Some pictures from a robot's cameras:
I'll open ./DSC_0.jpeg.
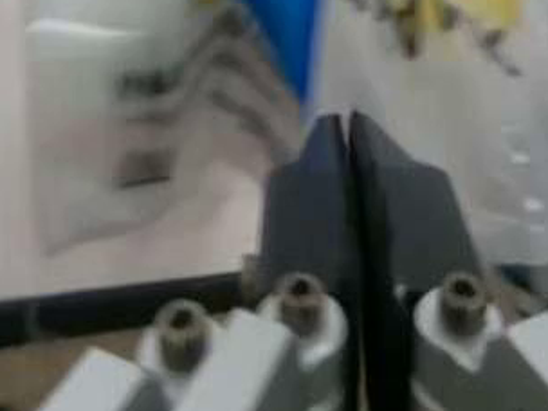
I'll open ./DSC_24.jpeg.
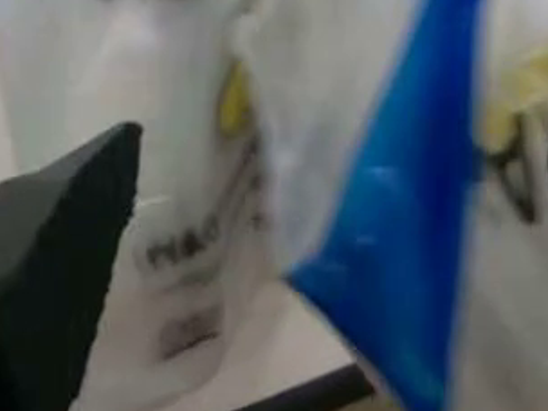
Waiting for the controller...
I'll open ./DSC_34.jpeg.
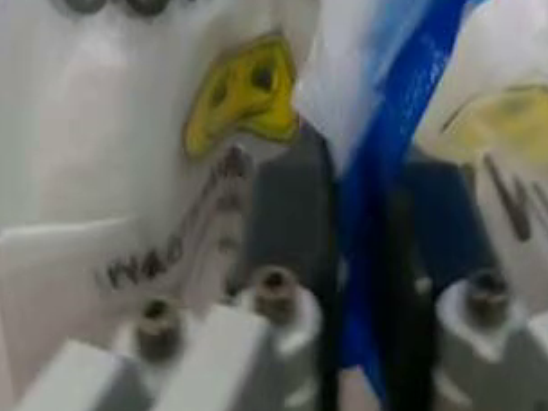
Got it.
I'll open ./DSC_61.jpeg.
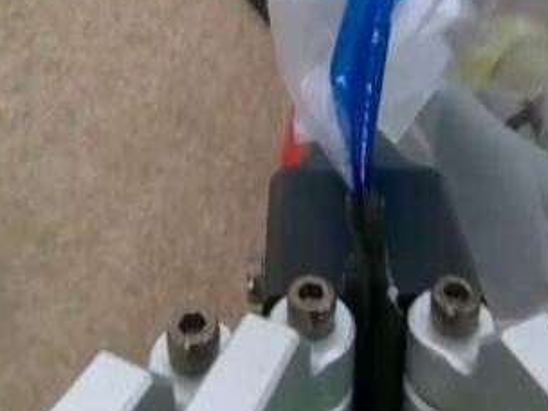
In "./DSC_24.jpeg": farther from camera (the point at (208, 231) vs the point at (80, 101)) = the point at (208, 231)
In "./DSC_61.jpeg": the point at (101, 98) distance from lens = 45.4 cm
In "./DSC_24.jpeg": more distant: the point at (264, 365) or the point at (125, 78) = the point at (264, 365)
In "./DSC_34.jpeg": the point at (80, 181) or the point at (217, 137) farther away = the point at (217, 137)
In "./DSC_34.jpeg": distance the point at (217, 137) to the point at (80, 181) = 9.1 cm
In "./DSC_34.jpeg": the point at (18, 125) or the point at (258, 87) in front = the point at (18, 125)
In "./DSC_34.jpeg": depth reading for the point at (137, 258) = 35.5 cm
